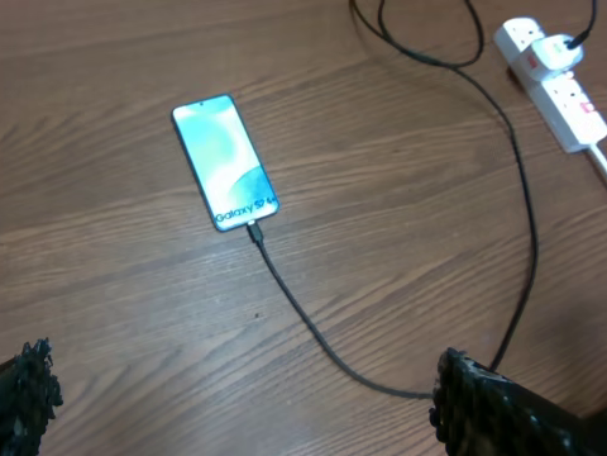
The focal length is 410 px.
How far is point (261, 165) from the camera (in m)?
0.47
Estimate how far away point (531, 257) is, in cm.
49.0
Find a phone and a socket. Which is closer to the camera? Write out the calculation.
Phone: pixel (242, 202), depth: about 44.8 cm
Socket: pixel (579, 128), depth: about 53.5 cm
Comparison: 44.8 < 53.5
Closer: phone
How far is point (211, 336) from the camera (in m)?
0.41
